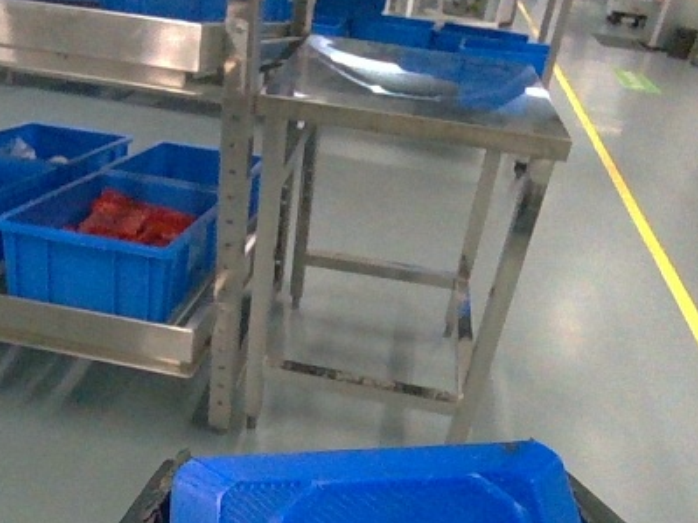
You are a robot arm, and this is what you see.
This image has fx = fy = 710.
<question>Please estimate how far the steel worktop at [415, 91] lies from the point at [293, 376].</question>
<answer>0.6 m</answer>
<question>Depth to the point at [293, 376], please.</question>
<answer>1.5 m</answer>
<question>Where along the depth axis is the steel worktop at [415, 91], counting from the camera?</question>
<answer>1.4 m</answer>
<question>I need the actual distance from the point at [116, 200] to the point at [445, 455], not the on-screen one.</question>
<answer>1.7 m</answer>
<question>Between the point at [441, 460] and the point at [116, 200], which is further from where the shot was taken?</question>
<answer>the point at [116, 200]</answer>
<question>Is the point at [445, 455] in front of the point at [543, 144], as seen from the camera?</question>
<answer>yes</answer>
